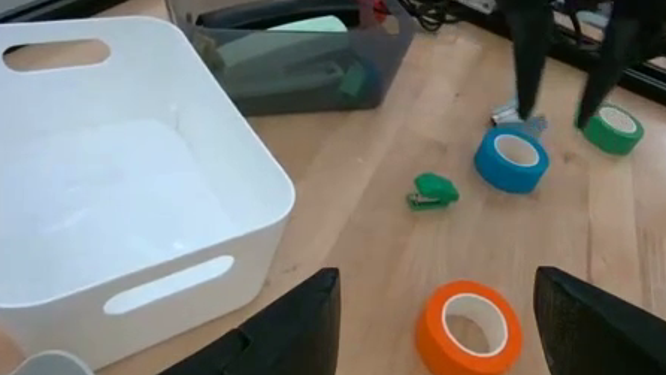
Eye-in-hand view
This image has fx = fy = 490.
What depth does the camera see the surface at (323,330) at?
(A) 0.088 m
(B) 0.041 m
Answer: A
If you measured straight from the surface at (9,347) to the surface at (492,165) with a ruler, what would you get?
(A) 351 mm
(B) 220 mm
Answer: A
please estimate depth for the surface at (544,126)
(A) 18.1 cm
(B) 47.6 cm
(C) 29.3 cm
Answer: B
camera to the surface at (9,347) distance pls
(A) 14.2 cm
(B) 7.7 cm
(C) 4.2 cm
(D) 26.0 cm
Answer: D
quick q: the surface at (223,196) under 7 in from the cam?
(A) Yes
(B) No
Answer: B
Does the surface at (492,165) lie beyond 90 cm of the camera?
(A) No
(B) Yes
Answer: A
